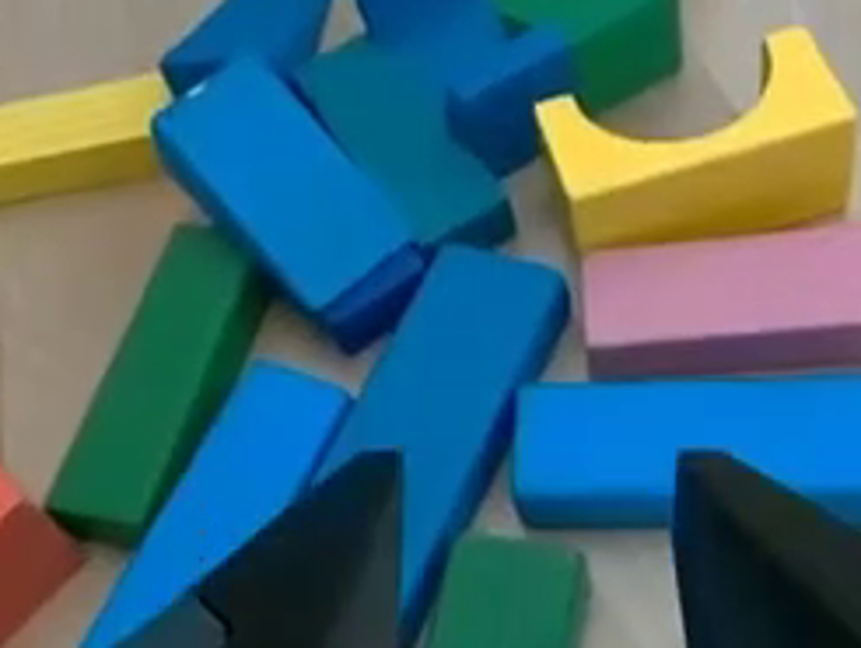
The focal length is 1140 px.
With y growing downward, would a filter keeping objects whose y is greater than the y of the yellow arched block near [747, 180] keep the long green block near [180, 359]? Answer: Yes.
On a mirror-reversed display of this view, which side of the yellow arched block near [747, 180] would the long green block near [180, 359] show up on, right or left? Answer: Right.
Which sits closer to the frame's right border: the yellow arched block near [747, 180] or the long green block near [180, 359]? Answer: The yellow arched block.
